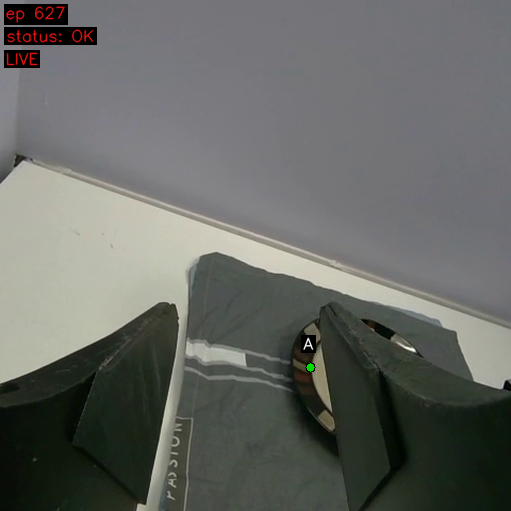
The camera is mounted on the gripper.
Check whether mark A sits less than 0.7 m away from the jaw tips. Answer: yes
